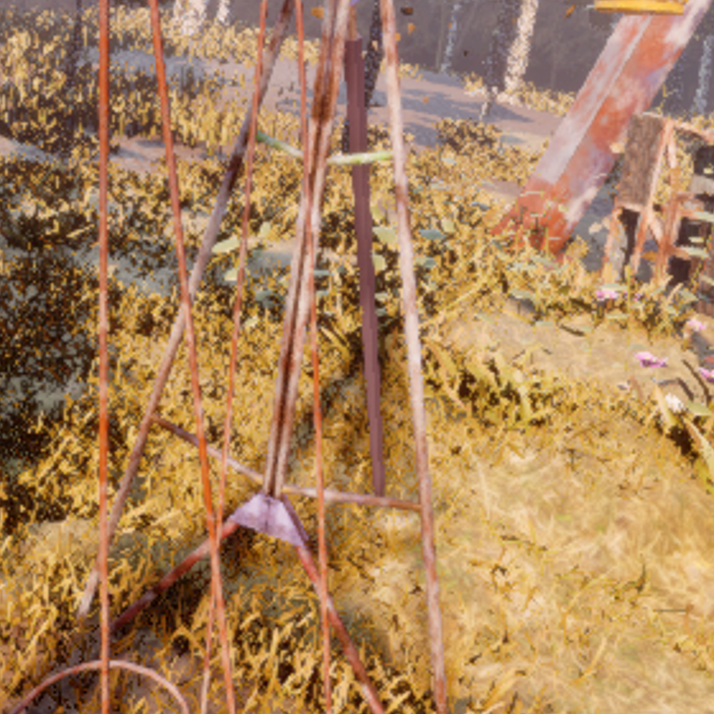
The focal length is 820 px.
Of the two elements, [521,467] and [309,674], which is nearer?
[309,674]

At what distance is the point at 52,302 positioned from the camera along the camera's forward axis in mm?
12537

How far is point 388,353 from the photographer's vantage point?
1114cm

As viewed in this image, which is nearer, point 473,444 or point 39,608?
point 39,608

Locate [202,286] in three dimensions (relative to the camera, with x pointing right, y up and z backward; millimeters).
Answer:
(-2785, 1311, -14313)

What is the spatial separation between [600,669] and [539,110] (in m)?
48.8

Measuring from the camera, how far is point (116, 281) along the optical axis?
14.2m

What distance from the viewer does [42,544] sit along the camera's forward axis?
756cm

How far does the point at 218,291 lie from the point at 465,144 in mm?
21120

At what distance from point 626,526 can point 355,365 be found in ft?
12.3

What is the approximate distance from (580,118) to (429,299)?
827 cm

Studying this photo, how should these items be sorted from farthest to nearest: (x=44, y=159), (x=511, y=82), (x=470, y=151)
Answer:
1. (x=511, y=82)
2. (x=470, y=151)
3. (x=44, y=159)

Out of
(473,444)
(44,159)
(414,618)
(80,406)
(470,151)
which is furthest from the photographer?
(470,151)

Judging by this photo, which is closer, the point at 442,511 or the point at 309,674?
the point at 309,674

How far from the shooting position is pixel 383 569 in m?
8.21

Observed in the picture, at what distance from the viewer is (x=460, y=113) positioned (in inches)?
1697

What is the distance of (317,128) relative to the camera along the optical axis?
4899mm

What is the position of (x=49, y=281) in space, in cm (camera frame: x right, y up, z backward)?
(-531, 132, -1347)

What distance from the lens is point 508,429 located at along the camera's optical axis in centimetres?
966

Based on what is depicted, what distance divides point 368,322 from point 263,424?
3974mm

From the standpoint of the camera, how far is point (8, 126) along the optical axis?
25.4 metres

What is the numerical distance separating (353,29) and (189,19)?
196 ft

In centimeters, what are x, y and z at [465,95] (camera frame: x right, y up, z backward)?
(688, 1710, -5191)
